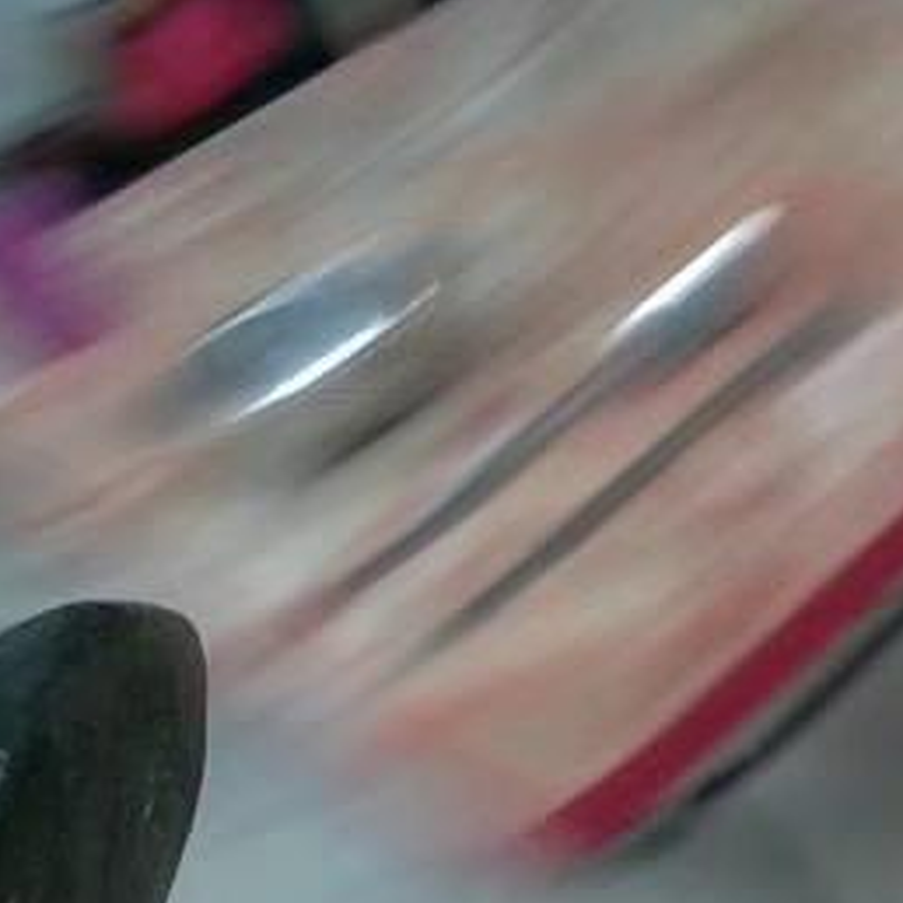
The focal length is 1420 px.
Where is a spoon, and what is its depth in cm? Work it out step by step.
Position in the image: (712, 292)
Endpoints: (329, 603), (765, 251)
Span in pixels = √((765 − 329)² + (603 − 251)²) = 560 px
Real span ≈ 18.1 cm
Depth = focal length × real span ÷ span in pixels = 1420 × 18.1 ÷ 560 = 45.9 cm
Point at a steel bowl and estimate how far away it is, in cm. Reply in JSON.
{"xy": [348, 344], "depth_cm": 53.2}
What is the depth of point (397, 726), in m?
0.357
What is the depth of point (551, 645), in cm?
35.9
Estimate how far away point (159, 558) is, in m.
0.477
